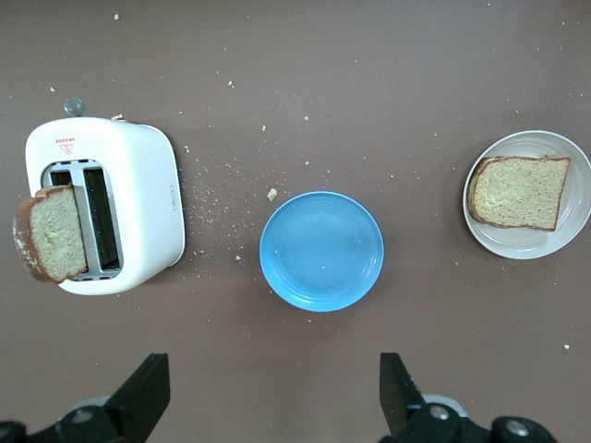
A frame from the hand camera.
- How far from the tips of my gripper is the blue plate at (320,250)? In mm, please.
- 430 mm
